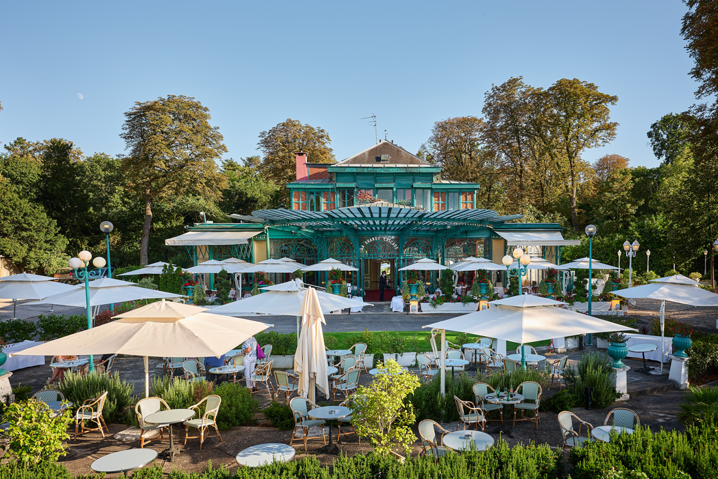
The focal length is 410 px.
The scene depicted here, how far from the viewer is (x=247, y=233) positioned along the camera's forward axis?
80.6 feet

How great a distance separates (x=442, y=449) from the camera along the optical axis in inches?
222

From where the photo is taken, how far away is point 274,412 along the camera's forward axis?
7414 millimetres

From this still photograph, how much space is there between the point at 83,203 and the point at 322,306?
34.8 m

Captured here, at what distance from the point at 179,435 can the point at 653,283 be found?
484 inches

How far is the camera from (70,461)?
6.07 meters

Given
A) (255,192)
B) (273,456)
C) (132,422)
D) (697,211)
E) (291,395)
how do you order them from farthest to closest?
1. (255,192)
2. (697,211)
3. (291,395)
4. (132,422)
5. (273,456)

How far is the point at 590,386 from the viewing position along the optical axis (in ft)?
26.1

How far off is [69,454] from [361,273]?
17680 mm

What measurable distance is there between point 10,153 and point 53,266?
57.5 ft

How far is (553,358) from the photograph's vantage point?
1143 centimetres

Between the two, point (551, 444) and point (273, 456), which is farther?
point (551, 444)

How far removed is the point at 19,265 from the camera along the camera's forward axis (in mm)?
31578

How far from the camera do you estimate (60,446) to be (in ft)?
16.5

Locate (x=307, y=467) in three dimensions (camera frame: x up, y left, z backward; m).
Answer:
(-2.58, 0.58, -4.66)

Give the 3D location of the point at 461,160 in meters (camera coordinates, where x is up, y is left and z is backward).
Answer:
(7.40, -9.61, -38.75)

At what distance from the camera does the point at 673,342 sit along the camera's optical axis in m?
9.45

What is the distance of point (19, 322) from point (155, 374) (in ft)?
20.1

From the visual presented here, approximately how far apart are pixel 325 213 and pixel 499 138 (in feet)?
69.9

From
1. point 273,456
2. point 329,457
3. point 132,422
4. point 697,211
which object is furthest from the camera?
point 697,211

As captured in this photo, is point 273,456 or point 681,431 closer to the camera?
point 273,456

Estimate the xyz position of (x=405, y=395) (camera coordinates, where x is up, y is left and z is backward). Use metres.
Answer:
(-2.07, -0.62, -5.48)
